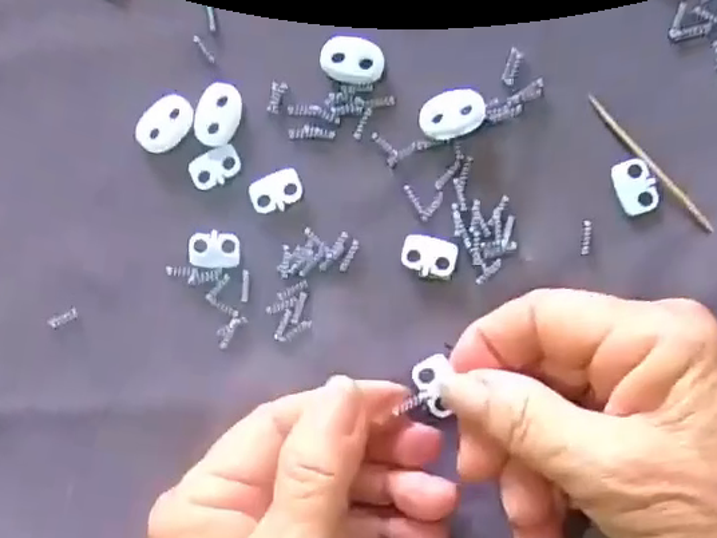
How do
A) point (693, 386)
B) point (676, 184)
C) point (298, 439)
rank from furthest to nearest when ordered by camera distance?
point (676, 184), point (298, 439), point (693, 386)

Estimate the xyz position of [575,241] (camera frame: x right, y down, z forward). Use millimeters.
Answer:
(75, -9, 268)

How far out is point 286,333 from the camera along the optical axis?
10.74 inches

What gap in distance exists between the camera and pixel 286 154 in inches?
10.86

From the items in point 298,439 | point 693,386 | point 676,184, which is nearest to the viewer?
point 693,386

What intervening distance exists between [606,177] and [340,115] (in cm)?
9.5

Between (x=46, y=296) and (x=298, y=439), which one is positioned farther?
(x=46, y=296)

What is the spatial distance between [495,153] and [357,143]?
4.8 cm

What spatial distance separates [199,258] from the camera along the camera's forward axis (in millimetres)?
276

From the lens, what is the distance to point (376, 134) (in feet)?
0.899

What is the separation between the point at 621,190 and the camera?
26.7 cm

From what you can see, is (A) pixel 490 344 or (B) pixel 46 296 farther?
(B) pixel 46 296

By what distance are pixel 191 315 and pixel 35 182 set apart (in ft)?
0.253

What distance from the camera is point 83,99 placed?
28.1 centimetres

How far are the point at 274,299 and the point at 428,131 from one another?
0.080m

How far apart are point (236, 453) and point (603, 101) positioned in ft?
0.557

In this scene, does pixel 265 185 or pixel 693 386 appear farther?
pixel 265 185

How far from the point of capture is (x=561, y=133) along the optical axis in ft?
0.882

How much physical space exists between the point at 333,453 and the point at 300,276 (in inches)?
2.97

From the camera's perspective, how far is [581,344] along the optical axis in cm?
22.1

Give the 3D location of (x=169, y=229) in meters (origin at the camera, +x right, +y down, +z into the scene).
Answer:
(-0.068, -0.014, 0.277)

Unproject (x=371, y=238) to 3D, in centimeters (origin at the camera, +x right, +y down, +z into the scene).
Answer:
(0.4, -1.1, 27.3)

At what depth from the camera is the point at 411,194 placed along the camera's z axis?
0.894 feet
